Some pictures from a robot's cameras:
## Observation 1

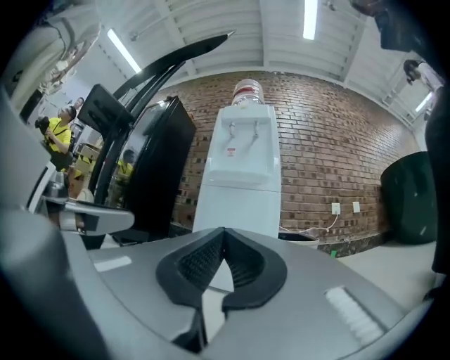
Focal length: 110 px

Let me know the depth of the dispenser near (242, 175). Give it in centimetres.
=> 35.8 cm
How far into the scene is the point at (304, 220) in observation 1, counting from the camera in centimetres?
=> 59.5 cm
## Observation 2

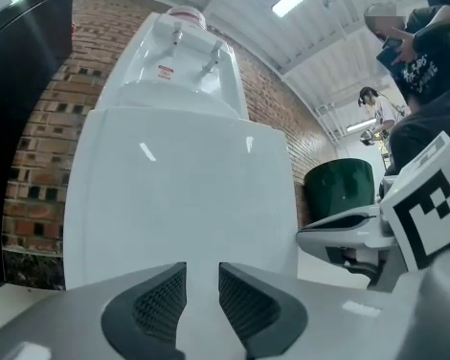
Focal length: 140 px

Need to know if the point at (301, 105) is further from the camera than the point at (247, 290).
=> yes
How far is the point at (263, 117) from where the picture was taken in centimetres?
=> 127.9 cm
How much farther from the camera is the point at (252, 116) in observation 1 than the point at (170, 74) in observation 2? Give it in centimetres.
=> 18.3 cm
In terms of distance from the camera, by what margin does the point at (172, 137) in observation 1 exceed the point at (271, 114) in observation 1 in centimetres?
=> 26.0 cm
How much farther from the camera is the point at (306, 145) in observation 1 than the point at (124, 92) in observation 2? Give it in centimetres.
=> 59.2 cm
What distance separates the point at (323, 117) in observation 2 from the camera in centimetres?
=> 324.2 cm
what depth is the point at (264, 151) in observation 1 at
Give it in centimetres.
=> 41.0 cm
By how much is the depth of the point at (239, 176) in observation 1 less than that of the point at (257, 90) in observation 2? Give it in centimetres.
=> 101.2 cm
